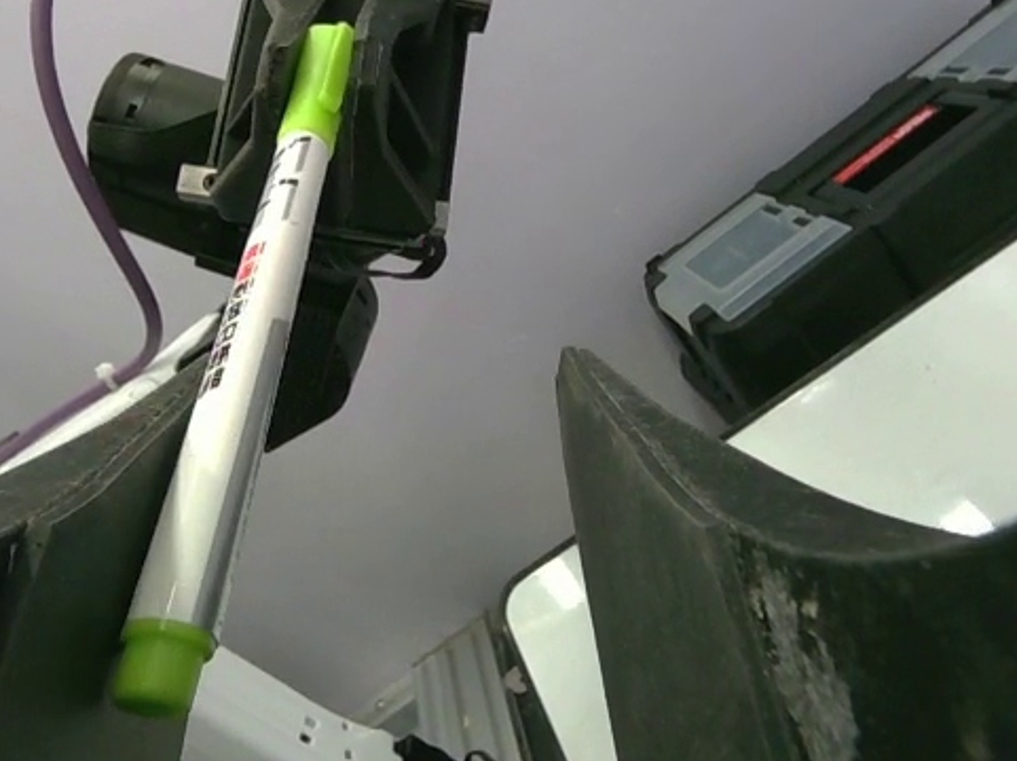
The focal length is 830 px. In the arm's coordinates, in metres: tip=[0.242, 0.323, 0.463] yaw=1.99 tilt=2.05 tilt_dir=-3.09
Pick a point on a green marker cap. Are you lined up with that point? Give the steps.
Green marker cap: pixel (163, 658)
Where the gripper would land if it went straight down: (396, 370)
Offset right in the picture ≈ -0.024 m
Offset up in the picture ≈ -0.062 m
Picture right, in the arm's axes = (cos(yaw), sin(yaw)) = (cos(1.99), sin(1.99)) = (-0.407, 0.913)
Picture up, in the arm's axes = (-sin(yaw), cos(yaw)) = (-0.913, -0.407)
Move = offset right × picture right + offset up × picture up = -0.024 × (-0.407, 0.913) + (-0.062) × (-0.913, -0.407) = (0.066, 0.003) m
Target = tip + move = (0.242, 0.323) + (0.066, 0.003) = (0.308, 0.326) m
Length of the move = √(0.066² + 0.003²) = 0.066 m
Lined up (within 0.02 m)? 0.066 ≥ 0.02, so no
